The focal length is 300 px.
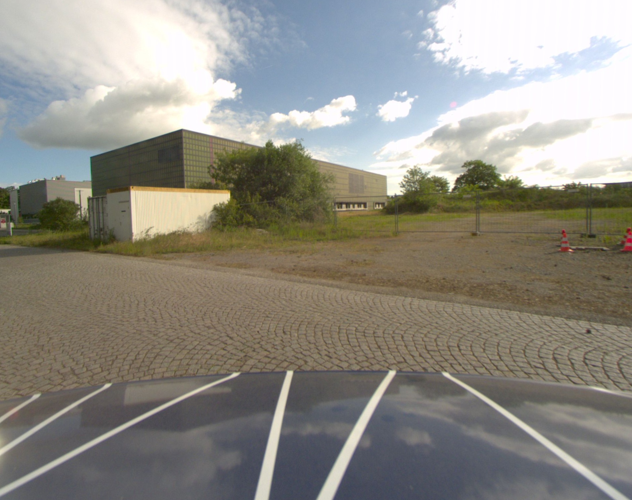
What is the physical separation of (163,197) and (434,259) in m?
12.4

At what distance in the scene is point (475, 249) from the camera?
11.1m

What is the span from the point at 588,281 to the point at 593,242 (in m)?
5.92

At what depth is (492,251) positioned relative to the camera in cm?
1044

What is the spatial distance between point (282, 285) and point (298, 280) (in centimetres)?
65

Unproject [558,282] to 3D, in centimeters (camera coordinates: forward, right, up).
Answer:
(663, 480, -61)

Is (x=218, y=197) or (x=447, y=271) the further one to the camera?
(x=218, y=197)

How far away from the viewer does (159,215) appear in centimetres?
1416

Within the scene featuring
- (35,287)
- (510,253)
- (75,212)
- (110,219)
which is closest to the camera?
(35,287)

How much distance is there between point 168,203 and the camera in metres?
14.5

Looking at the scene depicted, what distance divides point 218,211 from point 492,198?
188 feet

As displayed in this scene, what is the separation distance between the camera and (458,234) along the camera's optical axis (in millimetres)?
15645

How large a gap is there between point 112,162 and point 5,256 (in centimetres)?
3234

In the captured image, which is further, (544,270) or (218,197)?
(218,197)

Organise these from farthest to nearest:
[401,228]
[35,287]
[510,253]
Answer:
1. [401,228]
2. [510,253]
3. [35,287]

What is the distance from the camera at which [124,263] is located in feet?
32.1

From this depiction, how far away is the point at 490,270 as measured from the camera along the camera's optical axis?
792cm

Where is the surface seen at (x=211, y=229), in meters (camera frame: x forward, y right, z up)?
(16.84, -6.06, 1.19)

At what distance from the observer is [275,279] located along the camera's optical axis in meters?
7.31

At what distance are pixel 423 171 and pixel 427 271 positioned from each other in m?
47.1

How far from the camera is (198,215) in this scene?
16057mm

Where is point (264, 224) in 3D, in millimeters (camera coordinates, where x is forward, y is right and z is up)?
(18893, -3372, 1613)

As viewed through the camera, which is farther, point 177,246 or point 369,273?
point 177,246
